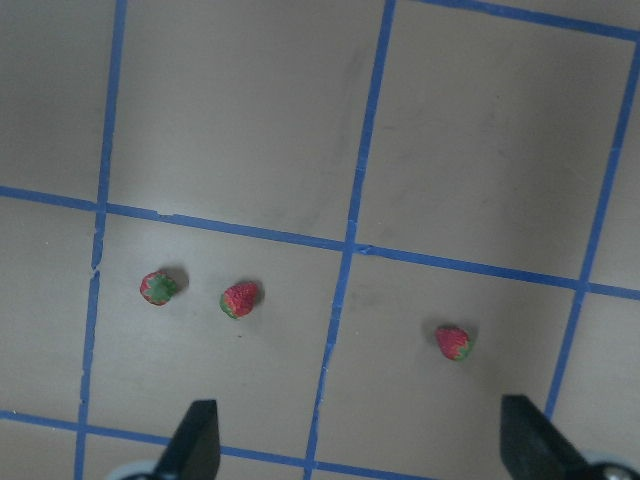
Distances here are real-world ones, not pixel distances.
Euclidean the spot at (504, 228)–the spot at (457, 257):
5 centimeters
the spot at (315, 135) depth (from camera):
44 centimeters
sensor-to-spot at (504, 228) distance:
46 centimeters
